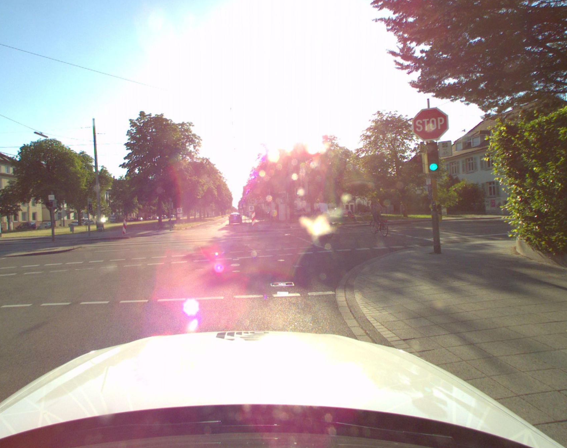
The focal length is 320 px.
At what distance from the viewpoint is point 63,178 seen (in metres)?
50.0

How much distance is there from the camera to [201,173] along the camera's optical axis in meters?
46.4

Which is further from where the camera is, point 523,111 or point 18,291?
point 523,111

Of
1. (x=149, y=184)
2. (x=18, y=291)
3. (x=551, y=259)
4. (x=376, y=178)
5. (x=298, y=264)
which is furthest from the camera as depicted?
(x=376, y=178)

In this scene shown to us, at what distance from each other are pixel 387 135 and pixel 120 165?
95.9 ft

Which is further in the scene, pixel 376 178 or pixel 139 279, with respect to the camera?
pixel 376 178

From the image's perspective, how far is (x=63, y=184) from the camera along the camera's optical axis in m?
50.7

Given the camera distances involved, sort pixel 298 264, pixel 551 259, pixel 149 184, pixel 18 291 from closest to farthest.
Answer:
pixel 18 291 < pixel 551 259 < pixel 298 264 < pixel 149 184

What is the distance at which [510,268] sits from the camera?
23.3ft

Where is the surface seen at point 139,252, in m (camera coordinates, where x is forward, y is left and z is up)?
(12.29, 5.83, -1.15)

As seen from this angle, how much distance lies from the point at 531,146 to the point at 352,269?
14.2 ft

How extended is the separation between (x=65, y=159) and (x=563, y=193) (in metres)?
63.3

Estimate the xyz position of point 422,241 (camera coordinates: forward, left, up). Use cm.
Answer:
(1359, -527, -64)

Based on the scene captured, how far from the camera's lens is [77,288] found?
641 centimetres

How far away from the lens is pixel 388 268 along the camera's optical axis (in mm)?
8024

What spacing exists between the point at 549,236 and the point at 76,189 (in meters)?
66.4

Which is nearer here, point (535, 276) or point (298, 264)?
point (535, 276)

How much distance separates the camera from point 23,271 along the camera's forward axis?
8929 millimetres

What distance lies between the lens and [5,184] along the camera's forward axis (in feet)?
190

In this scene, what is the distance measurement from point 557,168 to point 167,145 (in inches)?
1320

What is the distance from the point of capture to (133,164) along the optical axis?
3374 centimetres

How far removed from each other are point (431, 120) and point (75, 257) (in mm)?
12905

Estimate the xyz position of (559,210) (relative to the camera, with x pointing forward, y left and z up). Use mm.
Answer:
(6745, -4983, 269)
